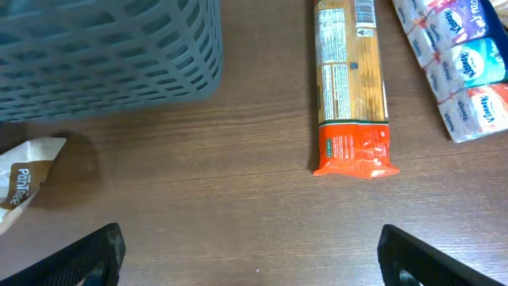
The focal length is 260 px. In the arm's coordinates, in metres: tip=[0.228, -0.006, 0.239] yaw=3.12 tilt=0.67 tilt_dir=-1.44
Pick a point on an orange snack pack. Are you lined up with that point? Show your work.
Orange snack pack: at (353, 114)
Spot straight below the gripper: (275, 212)
Offset right in the image ≈ 0.100 m
Offset up in the image ≈ 0.120 m
Image right, in the arm's axes = (cos(yaw), sin(yaw)) = (cos(3.12), sin(3.12)) = (-1.000, 0.022)
Image up, in the arm's axes = (-sin(yaw), cos(yaw)) = (-0.022, -1.000)
Move = offset right * image right + offset up * image up = 0.100 * (-1.000, 0.022) + 0.120 * (-0.022, -1.000) = (-0.103, -0.118) m
Target = tip + move = (0.228, -0.006) + (-0.103, -0.118) = (0.125, -0.124) m
Distance to move = sqrt((-0.103)^2 + (-0.118)^2) = 0.157 m
Lined up (within 0.02 m)? 0.157 >= 0.02, so no
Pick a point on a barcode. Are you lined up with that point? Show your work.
Barcode: at (366, 16)
Spot straight below the gripper: (275, 212)
Offset right in the image ≈ 0.129 m
Offset up in the image ≈ 0.261 m
Image right, in the arm's axes = (cos(yaw), sin(yaw)) = (cos(3.12), sin(3.12)) = (-1.000, 0.022)
Image up, in the arm's axes = (-sin(yaw), cos(yaw)) = (-0.022, -1.000)
Move = offset right * image right + offset up * image up = 0.129 * (-1.000, 0.022) + 0.261 * (-0.022, -1.000) = (-0.135, -0.258) m
Target = tip + move = (0.228, -0.006) + (-0.135, -0.258) = (0.093, -0.264) m
Distance to move = sqrt((-0.135)^2 + (-0.258)^2) = 0.291 m
Lined up (within 0.02 m)? 0.291 >= 0.02, so no
